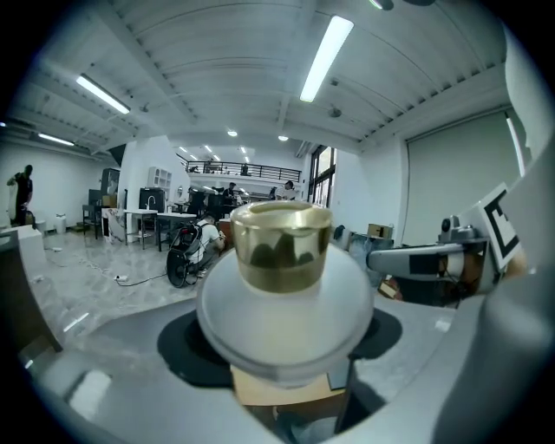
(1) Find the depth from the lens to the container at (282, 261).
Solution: 7 cm
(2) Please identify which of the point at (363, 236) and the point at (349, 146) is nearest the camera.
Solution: the point at (363, 236)
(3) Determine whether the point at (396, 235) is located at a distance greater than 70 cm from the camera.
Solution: yes
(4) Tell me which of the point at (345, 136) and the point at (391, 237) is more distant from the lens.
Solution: the point at (345, 136)
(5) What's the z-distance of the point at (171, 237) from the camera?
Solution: 224 cm
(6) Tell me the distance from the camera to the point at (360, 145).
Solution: 236 cm
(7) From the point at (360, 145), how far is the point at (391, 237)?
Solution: 207 cm
